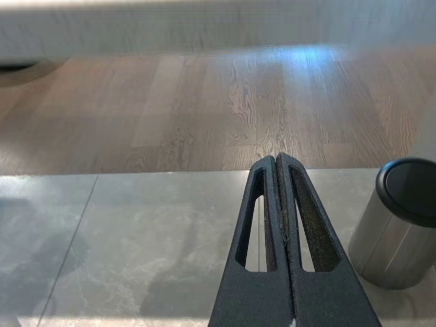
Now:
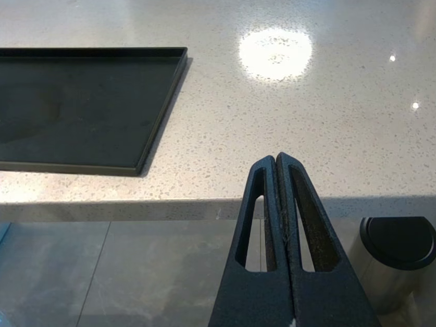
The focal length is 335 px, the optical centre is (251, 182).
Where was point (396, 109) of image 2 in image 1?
out of view
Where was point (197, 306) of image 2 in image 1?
[186, 281]
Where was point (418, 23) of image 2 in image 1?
out of view
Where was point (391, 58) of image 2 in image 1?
out of view
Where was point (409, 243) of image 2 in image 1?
[435, 197]
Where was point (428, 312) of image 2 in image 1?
out of view
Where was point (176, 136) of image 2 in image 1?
out of view
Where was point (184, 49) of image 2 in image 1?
out of view
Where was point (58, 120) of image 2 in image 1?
out of view
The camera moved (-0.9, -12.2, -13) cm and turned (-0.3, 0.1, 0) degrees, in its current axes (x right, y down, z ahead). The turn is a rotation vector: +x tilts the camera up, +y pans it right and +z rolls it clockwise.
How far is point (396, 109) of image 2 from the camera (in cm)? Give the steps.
Same point in image 1: out of view, so can't triangulate
Estimated depth ≈ 39.1 cm
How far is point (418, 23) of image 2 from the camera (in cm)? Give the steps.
Same point in image 1: out of view, so can't triangulate
Estimated depth ≈ 51.3 cm
